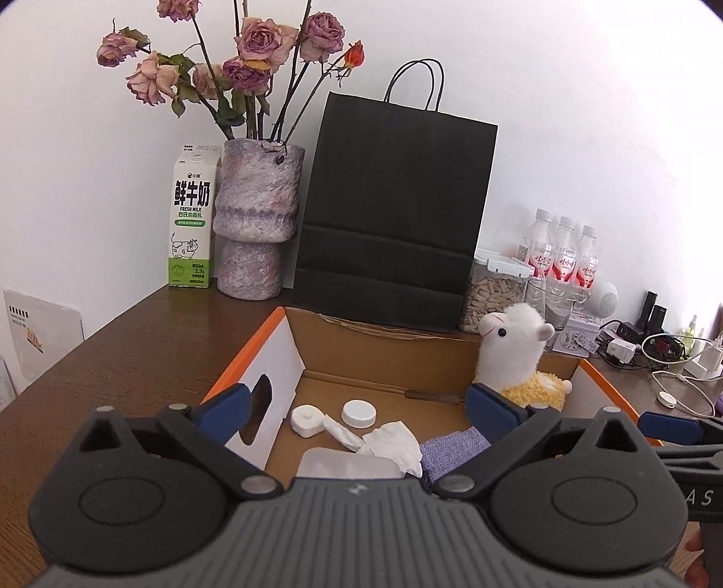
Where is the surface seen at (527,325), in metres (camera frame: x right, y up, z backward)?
(0.141, -0.019, -0.256)

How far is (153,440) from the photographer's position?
7.8 centimetres

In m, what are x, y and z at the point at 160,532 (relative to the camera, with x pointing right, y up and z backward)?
(-0.033, -0.039, -0.039)

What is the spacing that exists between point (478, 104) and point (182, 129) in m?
0.546

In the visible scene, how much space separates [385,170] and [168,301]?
0.368 metres

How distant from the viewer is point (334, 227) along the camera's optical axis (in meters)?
0.468

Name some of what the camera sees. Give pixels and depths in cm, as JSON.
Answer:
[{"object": "pale rounded case", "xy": [348, 461], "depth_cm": 18.7}, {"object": "white cap", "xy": [359, 412], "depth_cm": 28.1}, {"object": "crumpled tissue", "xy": [388, 445], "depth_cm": 23.0}, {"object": "milk carton", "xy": [192, 217], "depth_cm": 47.5}, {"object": "open cardboard box", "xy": [253, 357], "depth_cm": 23.1}]

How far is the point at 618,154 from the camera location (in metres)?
0.516

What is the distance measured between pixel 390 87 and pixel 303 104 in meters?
0.150

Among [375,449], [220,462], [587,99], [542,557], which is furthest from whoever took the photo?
[587,99]

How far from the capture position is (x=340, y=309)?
1.641ft

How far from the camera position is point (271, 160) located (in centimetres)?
43.0

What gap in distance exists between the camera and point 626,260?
59.3 centimetres

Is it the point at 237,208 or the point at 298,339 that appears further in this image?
the point at 237,208

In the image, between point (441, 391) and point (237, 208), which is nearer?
point (441, 391)

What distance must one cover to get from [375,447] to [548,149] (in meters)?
0.608

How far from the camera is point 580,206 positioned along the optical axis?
558 millimetres

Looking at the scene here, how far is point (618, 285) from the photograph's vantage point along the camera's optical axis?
2.010ft
